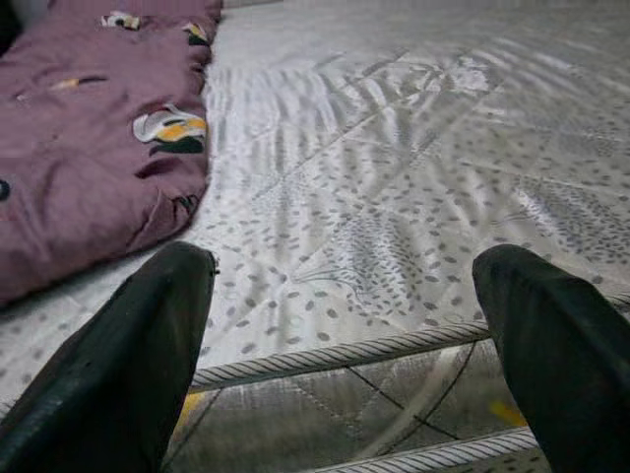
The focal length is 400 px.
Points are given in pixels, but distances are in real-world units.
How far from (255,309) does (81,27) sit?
1061 mm

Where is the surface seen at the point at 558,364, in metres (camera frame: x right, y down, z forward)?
(0.043, 0.023, 0.070)

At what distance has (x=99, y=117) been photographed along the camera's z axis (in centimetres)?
51.1

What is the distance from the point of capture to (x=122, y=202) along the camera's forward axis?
1.022 feet

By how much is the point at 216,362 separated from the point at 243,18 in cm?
113.1

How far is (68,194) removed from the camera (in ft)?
0.972

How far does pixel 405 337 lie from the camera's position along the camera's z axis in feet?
0.785

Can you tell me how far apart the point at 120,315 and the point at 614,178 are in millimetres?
400

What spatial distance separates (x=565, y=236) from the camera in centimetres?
29.0

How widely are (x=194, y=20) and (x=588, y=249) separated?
1.009 m

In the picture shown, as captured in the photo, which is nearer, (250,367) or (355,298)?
(250,367)

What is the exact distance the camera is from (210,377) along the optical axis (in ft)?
0.756

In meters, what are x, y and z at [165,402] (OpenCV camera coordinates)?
(-0.028, 0.031, 0.074)

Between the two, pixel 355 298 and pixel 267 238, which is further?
pixel 267 238

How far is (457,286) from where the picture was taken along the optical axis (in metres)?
0.265

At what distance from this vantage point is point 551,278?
0.248 feet

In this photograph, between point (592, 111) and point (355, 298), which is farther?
point (592, 111)

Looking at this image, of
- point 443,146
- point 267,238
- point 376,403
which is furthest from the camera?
point 443,146

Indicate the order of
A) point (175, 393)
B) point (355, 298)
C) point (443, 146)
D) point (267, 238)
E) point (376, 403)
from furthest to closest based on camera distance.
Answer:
1. point (443, 146)
2. point (267, 238)
3. point (355, 298)
4. point (376, 403)
5. point (175, 393)

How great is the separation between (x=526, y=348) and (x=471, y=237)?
233 millimetres

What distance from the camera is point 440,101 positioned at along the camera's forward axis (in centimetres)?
50.9

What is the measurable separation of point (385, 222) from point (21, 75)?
81.9cm

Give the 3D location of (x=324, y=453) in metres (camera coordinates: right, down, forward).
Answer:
(0.006, 0.130, 0.237)
